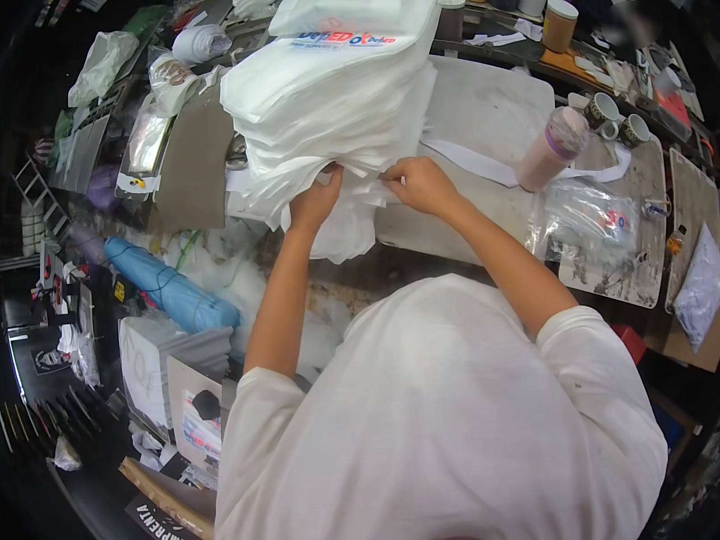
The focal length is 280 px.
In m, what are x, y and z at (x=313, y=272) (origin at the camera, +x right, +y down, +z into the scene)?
(-0.261, 0.013, 1.557)

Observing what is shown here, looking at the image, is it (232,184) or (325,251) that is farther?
(232,184)

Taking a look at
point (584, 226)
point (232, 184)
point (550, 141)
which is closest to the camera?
point (550, 141)

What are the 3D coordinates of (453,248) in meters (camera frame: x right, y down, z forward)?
(0.208, -0.047, 0.595)

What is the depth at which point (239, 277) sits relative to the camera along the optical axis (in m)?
1.65

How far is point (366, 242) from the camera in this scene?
0.58 m

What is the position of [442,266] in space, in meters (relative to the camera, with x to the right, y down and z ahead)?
(0.474, -0.018, 1.550)

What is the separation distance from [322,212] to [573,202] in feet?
1.82

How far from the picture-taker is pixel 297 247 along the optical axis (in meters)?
0.41

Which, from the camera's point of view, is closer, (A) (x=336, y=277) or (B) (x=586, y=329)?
(B) (x=586, y=329)

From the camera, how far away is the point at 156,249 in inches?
74.12

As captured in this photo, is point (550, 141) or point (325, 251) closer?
point (550, 141)

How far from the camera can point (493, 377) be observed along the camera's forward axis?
225 millimetres

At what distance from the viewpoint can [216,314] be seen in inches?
60.96

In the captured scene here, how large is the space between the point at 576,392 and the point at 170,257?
7.658ft

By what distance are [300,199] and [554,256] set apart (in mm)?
567

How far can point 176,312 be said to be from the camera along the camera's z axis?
61.12 inches

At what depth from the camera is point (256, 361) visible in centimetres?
35.9

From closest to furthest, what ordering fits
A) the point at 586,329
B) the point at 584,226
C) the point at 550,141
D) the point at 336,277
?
1. the point at 586,329
2. the point at 550,141
3. the point at 584,226
4. the point at 336,277

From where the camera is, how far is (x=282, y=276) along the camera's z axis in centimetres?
40.3

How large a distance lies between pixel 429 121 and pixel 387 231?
294mm

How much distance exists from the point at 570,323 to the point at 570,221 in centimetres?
35.9

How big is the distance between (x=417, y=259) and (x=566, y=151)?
46.28 inches
